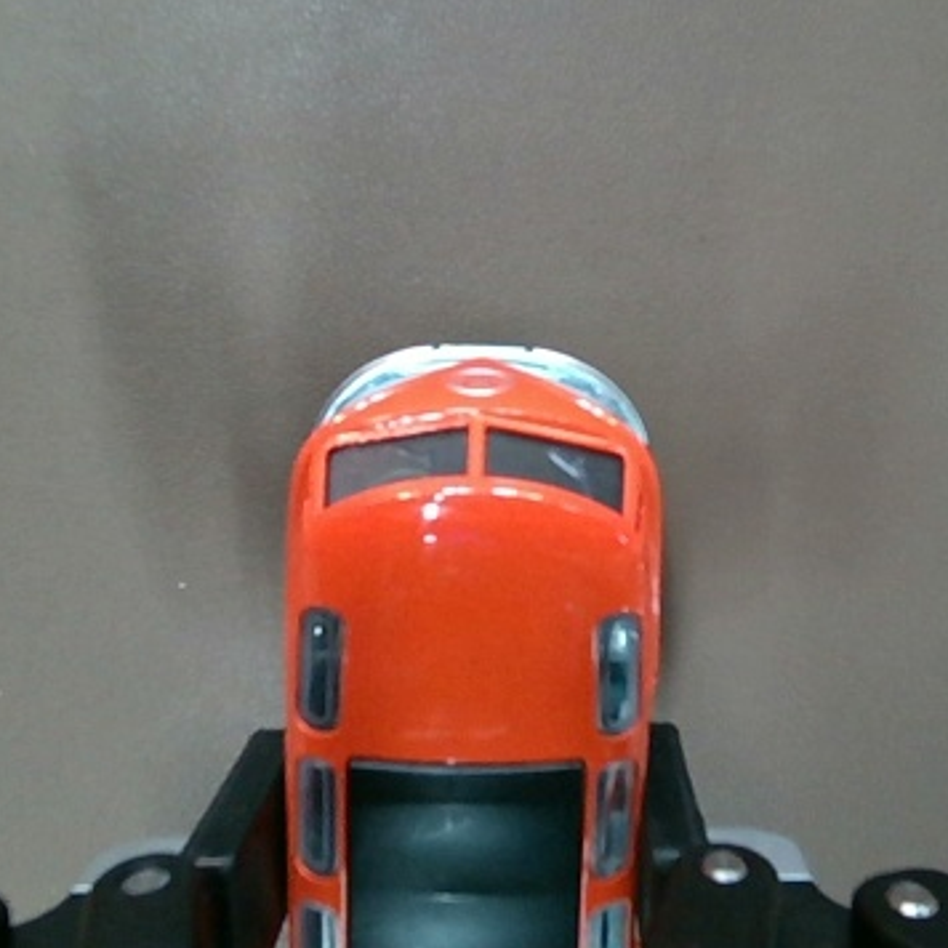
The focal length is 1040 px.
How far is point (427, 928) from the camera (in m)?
0.120
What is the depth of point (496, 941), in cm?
12.0
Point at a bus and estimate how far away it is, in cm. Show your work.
Location: (477, 504)
Edge pixels: (288, 680), (656, 680)
Size in pixels = 656 - 288 = 368 px
Physical size ≈ 4.5 cm
Distance from the camera = focal length * physical size / size in pixels = 1040 * 4.5 / 368 = 12.7 cm
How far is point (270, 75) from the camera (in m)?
0.163
